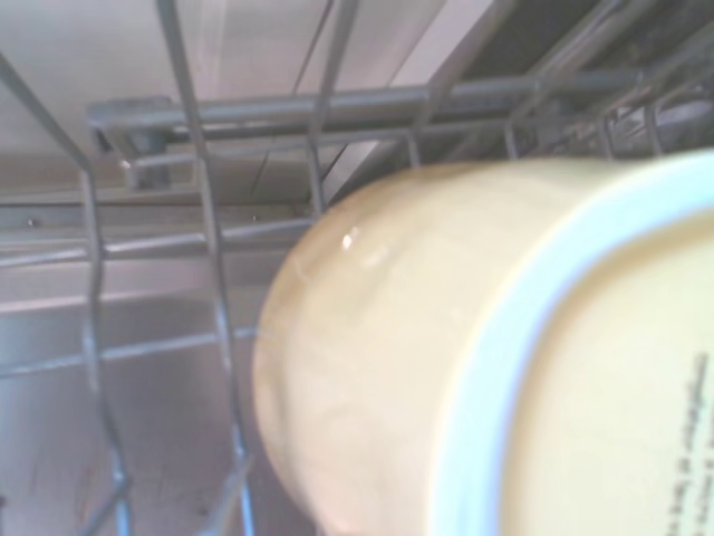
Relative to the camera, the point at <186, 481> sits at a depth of 44.4 cm.
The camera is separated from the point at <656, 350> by 7.8 cm.
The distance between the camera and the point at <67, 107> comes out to 38.5 cm.
